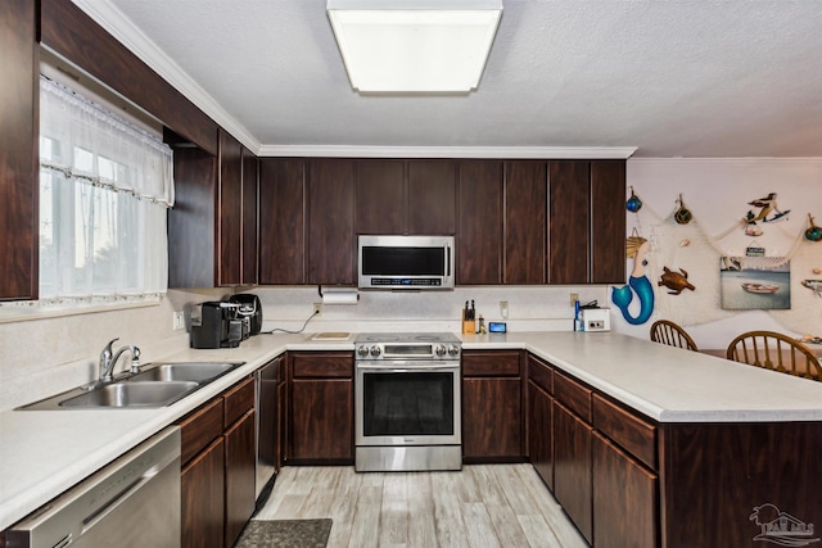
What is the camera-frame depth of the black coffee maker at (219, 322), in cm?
272.7
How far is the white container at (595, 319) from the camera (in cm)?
350.0
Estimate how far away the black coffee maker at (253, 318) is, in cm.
333.2
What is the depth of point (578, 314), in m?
3.590
